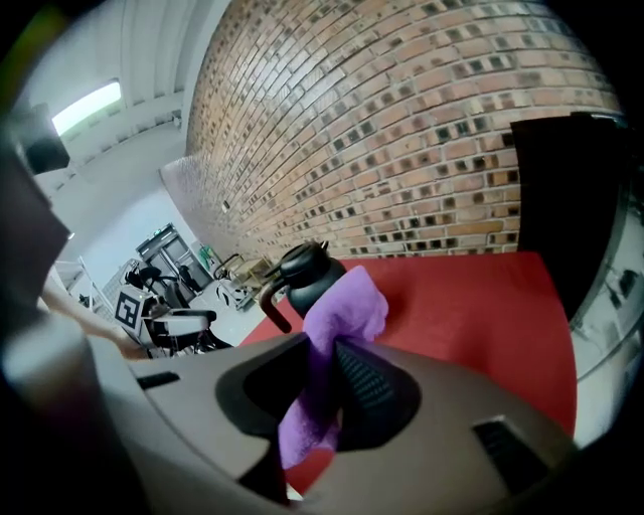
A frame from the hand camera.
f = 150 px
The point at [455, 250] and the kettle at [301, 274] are 68 centimetres apart.
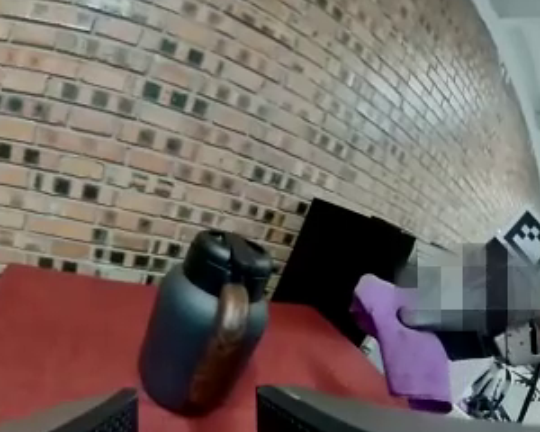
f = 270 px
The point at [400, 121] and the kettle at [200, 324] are 123 centimetres apart.
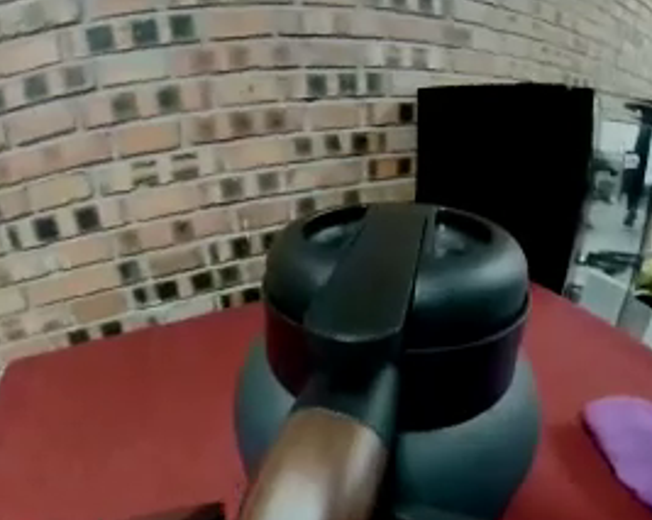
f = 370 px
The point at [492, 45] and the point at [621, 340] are 80 centimetres apart.
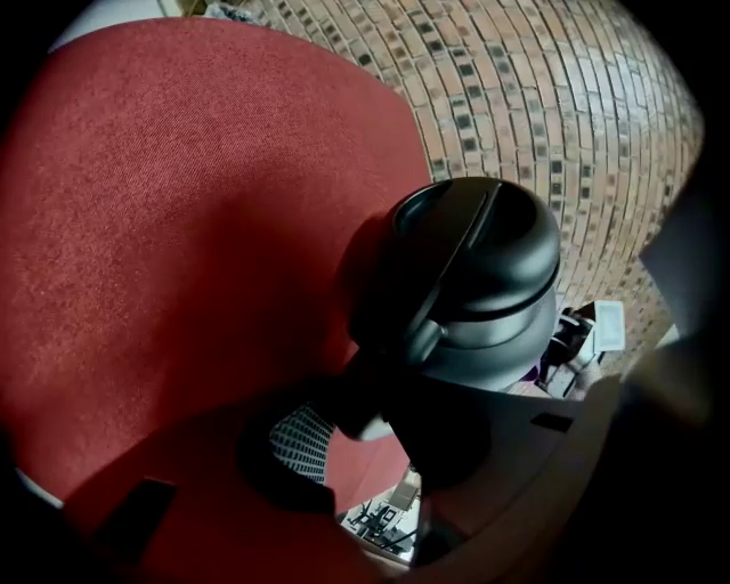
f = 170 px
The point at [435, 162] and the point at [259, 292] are 70 centimetres apart.
